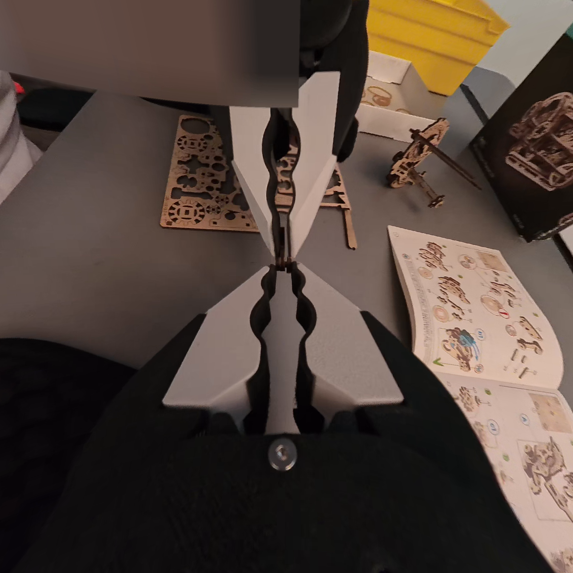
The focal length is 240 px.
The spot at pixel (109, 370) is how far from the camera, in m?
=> roughly 0.137 m
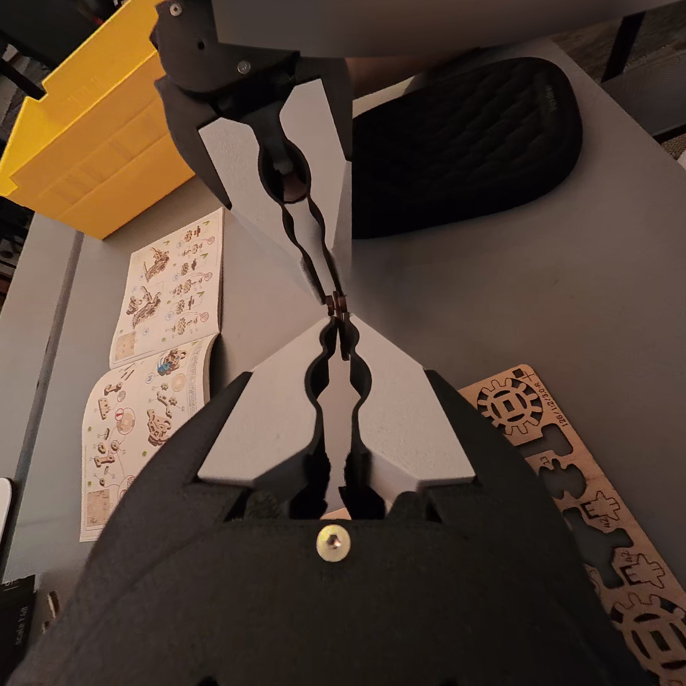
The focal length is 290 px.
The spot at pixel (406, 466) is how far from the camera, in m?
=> roughly 0.066 m
